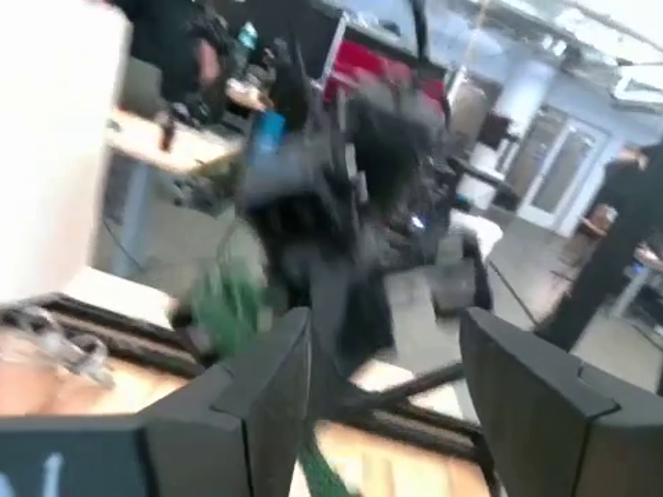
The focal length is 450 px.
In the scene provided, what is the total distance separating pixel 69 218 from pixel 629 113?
221.94 inches

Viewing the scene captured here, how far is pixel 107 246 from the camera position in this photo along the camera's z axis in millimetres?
2342

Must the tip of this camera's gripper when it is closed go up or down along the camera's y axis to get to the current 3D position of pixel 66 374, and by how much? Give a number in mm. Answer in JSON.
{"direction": "down", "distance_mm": 125}

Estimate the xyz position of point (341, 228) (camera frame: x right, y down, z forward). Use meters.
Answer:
(0.006, -0.011, 0.252)

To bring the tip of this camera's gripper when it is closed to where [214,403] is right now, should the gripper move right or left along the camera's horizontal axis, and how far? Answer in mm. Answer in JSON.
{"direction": "left", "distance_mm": 31}

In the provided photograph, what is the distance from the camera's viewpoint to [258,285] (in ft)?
0.842

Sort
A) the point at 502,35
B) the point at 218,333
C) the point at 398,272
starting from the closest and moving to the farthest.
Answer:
the point at 398,272 < the point at 218,333 < the point at 502,35

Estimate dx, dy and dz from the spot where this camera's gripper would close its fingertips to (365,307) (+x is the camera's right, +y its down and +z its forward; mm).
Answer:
(4, 11, 126)

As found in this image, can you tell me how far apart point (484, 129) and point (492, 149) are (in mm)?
195

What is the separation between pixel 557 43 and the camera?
452.9 cm

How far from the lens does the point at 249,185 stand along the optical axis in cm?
24.5

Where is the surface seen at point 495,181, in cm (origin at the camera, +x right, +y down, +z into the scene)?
(143.4, -58.6, 385.9)

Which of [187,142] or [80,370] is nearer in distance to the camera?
[80,370]

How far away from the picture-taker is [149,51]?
86.84 inches

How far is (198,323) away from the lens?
0.879 ft

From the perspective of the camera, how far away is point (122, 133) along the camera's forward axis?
1729 millimetres

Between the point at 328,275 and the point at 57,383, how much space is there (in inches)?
16.83

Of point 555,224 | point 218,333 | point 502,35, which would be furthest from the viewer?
point 555,224

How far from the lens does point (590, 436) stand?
0.058 m

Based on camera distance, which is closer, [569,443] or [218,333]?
[569,443]

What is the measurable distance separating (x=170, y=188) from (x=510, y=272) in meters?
3.296

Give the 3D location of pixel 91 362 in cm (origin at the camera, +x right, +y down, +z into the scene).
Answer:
(-28.1, 13.4, 53.2)

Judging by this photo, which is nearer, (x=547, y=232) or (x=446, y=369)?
(x=446, y=369)

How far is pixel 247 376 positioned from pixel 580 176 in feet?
18.601

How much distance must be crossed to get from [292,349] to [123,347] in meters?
0.597

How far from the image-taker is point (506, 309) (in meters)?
3.709

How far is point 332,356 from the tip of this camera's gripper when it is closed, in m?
0.124
